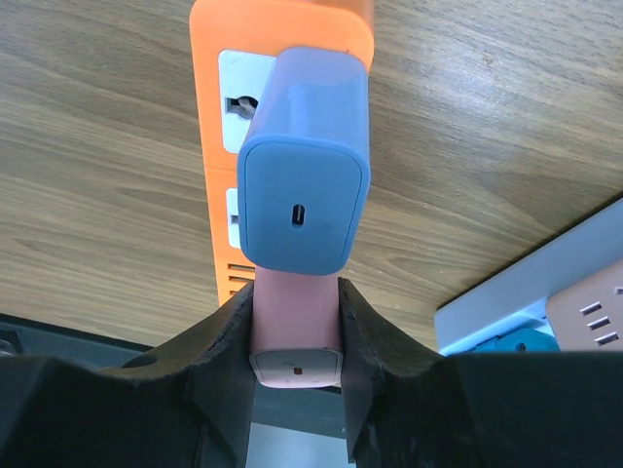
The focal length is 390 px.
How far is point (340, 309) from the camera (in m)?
0.123
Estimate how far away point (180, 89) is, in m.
0.144
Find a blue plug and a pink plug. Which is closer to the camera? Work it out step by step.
Blue plug: pixel (304, 158), depth ≈ 7.7 cm
Pink plug: pixel (295, 333), depth ≈ 11.3 cm
Compare the depths: 7.7 < 11.3
Closer: blue plug
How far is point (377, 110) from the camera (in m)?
0.144
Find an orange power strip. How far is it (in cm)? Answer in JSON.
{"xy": [254, 26], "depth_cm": 9.6}
